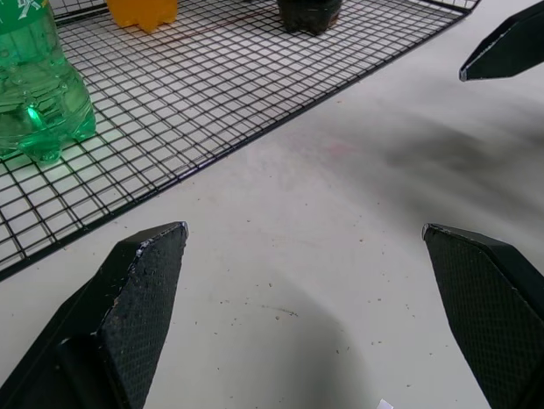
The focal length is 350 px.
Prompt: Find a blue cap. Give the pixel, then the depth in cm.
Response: No blue cap visible

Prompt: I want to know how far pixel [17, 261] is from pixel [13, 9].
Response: 10.9 cm

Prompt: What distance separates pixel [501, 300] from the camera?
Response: 6.7 cm

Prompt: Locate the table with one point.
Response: [346, 225]

